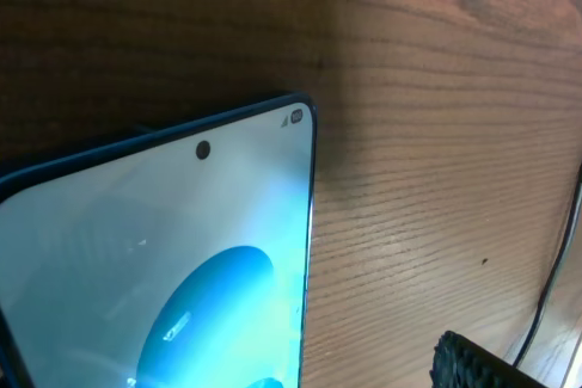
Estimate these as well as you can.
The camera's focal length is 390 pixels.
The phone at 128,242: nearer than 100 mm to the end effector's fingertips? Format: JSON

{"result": true}

